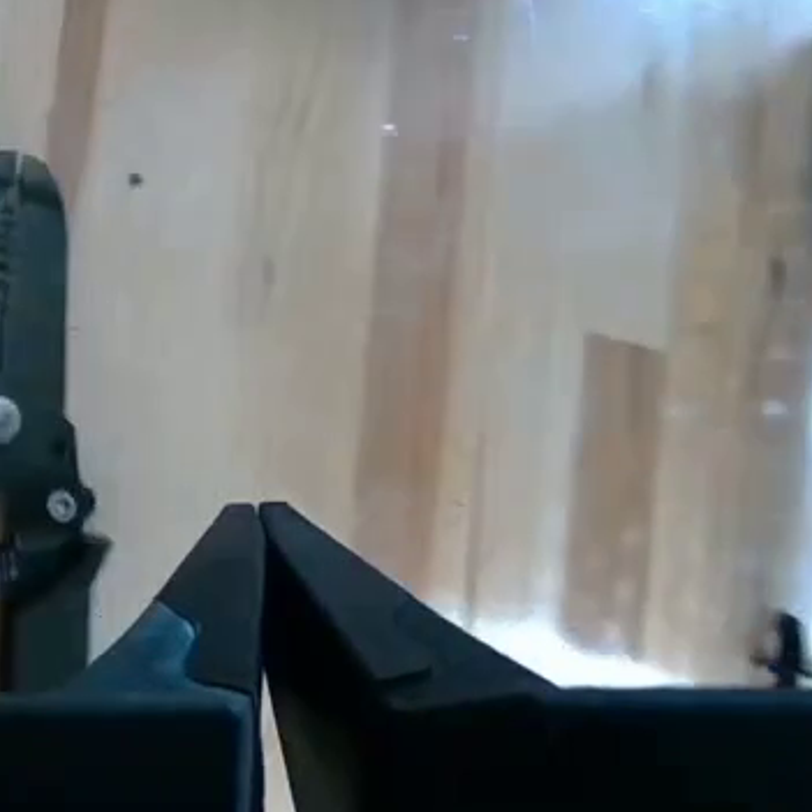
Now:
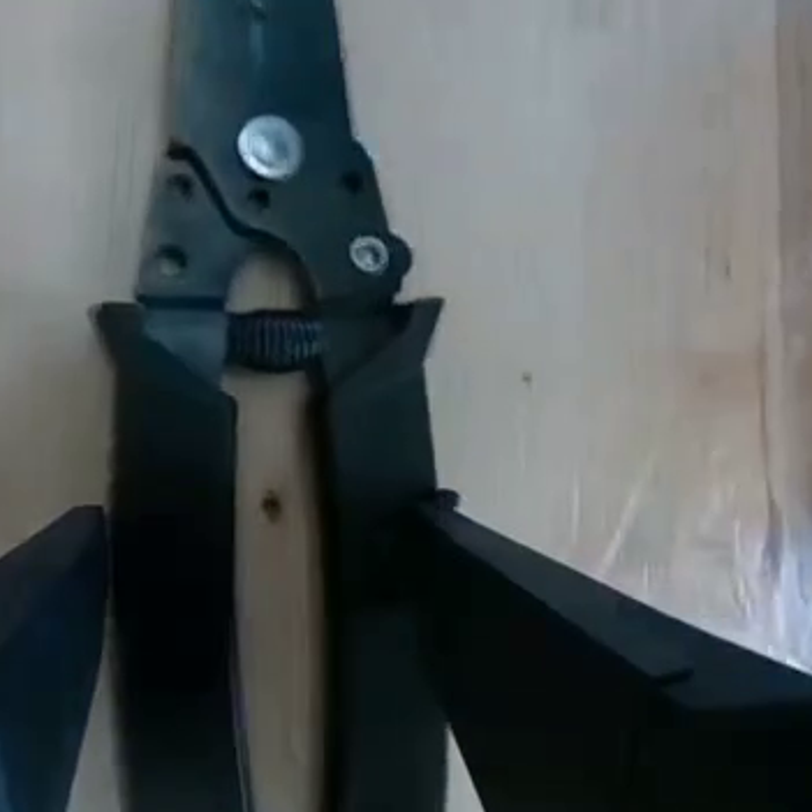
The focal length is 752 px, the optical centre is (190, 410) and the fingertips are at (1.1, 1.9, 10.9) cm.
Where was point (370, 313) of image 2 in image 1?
[57, 546]
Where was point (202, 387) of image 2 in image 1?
out of view
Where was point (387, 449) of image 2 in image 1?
[61, 651]
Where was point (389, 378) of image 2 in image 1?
[63, 602]
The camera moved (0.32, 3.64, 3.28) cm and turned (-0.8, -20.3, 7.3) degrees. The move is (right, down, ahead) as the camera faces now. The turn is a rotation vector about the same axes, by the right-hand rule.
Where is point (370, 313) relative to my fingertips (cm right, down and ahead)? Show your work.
In image 1: (57, 546)
Lens distortion: small
Without the rotation = (57, 546) rotated by (0.8, 20.3, -7.3) degrees = (343, 534)
Shift in y = 534 - 313 = 221 px
Pixels from centre = 534 - 410 = 124 px
Depth = (focal length * move down - pixels from centre * move ahead) / shift = (752 * 3.64 - 124 * 3.28) / 221 = (2737.28 - 406.72) / 221 = 2330.56 / 221 = 10.5 cm
Right of the camera = (x - centre x) * depth / focal length = (370 - 190) * 10.5 / 752 = 2.5 cm
Down from the camera = (y - centre y) * depth / focal length = (313 - 410) * 10.5 / 752 = -1.4 cm
From the fingertips = (right, down, depth) - fingertips = (2.5, -1.4, 10.5) - (1.1, 1.9, 10.9) = (1.4, -3.3, -0.4) cm
Between the fingers? no
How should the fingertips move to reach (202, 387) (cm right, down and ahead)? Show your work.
In image 1: out of view, so can't triangulate
Depth by eye ≈ 10.6 cm
Right of the camera = (x - centre x) * depth / focal length = (202 - 190) * 10.6 / 752 = 0.2 cm
Down from the camera = (y - centre y) * depth / focal length = (387 - 410) * 10.6 / 752 = -0.3 cm
From the fingertips = (right, down, depth) - fingertips = (0.2, -0.3, 10.6) - (1.1, 1.9, 10.9) = (-0.9, -2.2, -0.3) cm
Between the fingers? no
